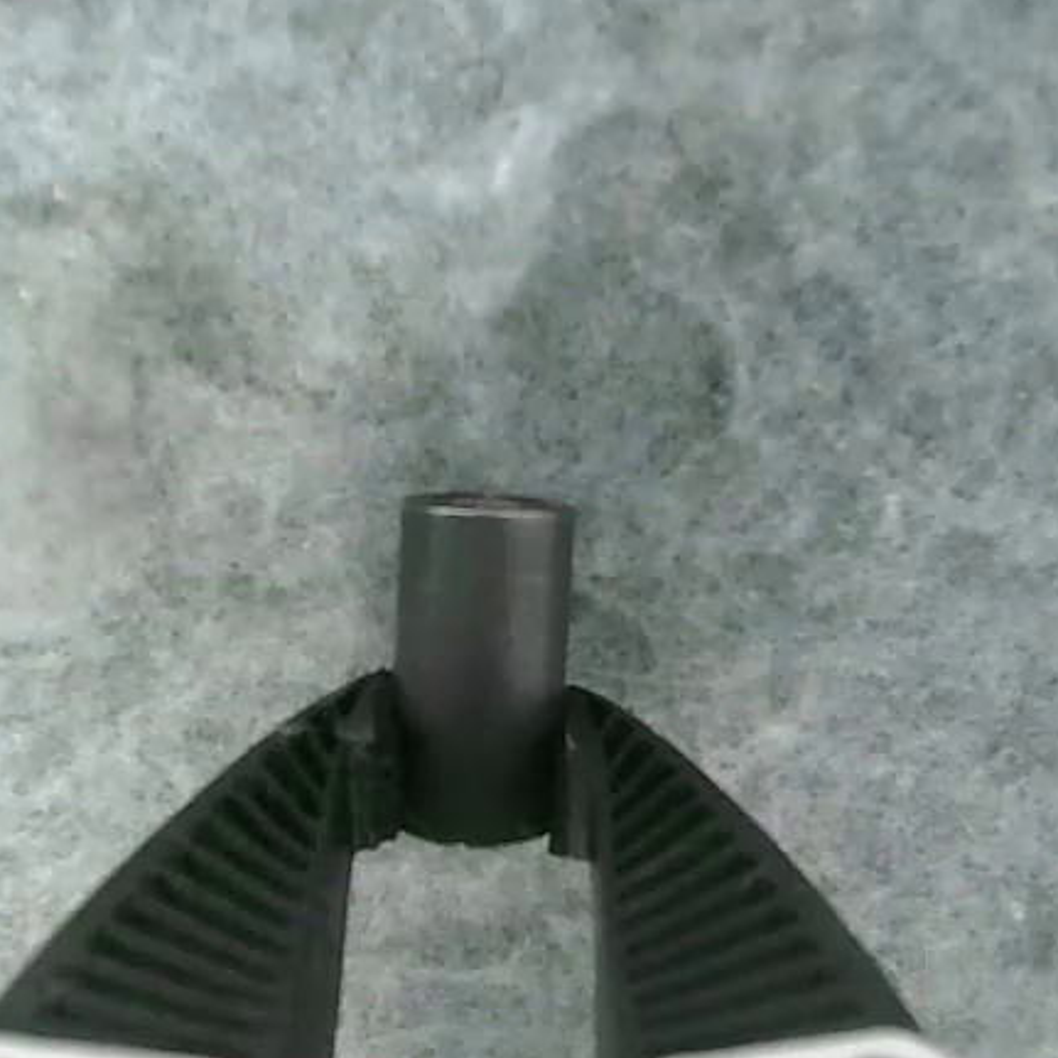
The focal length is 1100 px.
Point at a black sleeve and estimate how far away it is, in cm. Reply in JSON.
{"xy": [479, 614], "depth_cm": 11.5}
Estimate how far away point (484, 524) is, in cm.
11.4
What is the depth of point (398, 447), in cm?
12.9
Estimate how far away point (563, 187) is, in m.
0.123
